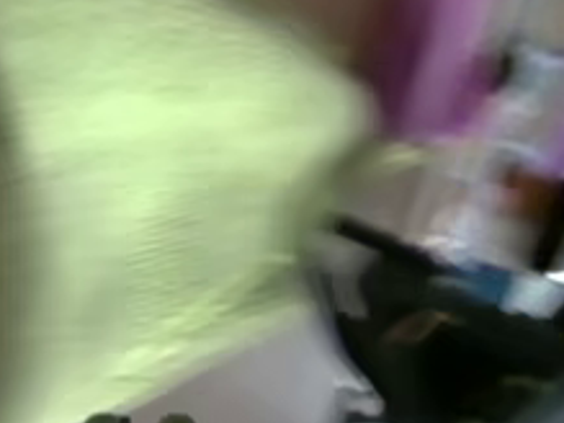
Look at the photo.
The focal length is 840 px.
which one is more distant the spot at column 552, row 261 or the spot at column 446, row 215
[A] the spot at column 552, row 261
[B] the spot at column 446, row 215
B
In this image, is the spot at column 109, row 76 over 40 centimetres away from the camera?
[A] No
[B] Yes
A
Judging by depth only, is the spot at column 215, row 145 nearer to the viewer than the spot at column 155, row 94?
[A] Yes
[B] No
B
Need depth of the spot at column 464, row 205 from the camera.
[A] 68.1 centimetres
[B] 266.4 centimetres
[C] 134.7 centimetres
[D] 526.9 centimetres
C
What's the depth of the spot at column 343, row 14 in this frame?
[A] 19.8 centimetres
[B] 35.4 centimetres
B
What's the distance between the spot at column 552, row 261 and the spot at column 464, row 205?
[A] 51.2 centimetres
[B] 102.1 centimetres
B
